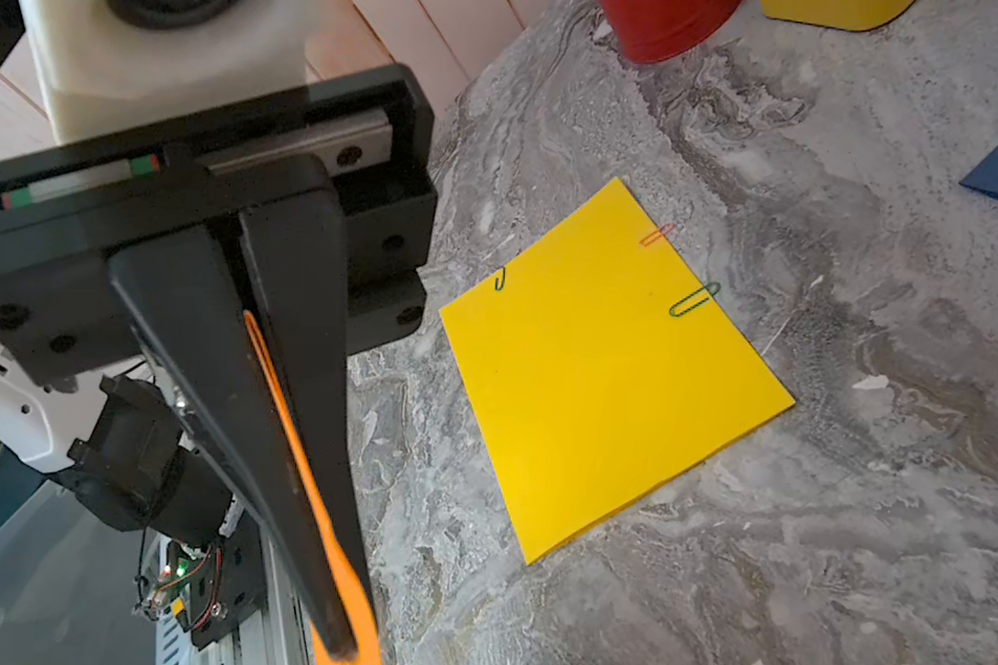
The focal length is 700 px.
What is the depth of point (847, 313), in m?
0.33
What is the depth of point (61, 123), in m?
0.12
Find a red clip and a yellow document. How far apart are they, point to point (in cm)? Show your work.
Red clip: at (657, 235), depth ≈ 43.1 cm
Yellow document: at (613, 376), depth ≈ 40.2 cm
Gap in the image plane ≈ 9.0 cm
Depth gap = 43.1 − 40.2 = 2.9 cm
Distance = √(gap in the image plane² + depth gap²) = √(9.0² + 2.9²) = 9.5 cm
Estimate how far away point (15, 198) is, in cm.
12.9
